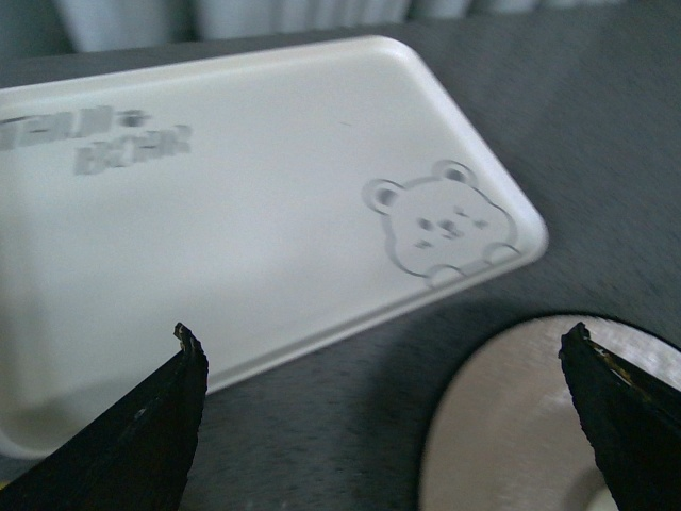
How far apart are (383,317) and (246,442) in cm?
11.3

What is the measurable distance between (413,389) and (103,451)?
219 millimetres

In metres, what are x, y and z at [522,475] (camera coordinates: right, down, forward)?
(0.102, 0.118, 0.234)

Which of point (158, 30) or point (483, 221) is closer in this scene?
point (483, 221)

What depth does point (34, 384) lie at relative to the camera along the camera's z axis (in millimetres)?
221

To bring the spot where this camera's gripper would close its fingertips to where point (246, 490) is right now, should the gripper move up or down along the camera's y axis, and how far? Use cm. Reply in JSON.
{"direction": "down", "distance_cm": 9.6}

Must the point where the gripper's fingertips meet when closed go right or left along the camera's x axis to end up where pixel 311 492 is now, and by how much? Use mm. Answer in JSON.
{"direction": "left", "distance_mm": 24}

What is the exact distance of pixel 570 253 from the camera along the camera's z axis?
0.342m

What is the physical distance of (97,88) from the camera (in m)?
0.337

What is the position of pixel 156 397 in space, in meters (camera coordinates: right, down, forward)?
(-0.033, 0.025, 0.077)

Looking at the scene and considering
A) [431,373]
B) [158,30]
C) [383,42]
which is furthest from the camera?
[383,42]

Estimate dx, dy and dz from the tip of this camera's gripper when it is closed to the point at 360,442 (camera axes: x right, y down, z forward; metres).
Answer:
(0.003, 0.081, 0.139)

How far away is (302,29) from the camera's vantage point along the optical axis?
1.368 feet

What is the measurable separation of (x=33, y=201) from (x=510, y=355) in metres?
0.317

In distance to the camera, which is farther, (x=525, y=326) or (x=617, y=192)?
(x=617, y=192)

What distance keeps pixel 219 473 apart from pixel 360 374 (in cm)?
9.5

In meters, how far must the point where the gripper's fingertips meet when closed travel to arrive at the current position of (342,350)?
0.167

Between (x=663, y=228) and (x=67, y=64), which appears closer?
(x=67, y=64)

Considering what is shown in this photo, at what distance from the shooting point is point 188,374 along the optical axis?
0.088m

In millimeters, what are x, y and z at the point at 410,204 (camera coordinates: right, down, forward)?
(57, -46, 343)

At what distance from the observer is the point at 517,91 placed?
1.477ft

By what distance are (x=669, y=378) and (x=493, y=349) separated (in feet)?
0.375

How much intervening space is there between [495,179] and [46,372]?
349mm

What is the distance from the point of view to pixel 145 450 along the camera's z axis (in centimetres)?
7.5

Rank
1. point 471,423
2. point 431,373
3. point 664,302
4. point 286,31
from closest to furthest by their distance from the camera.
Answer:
1. point 471,423
2. point 431,373
3. point 664,302
4. point 286,31

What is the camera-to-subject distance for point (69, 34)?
353mm

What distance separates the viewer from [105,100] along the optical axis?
336 mm
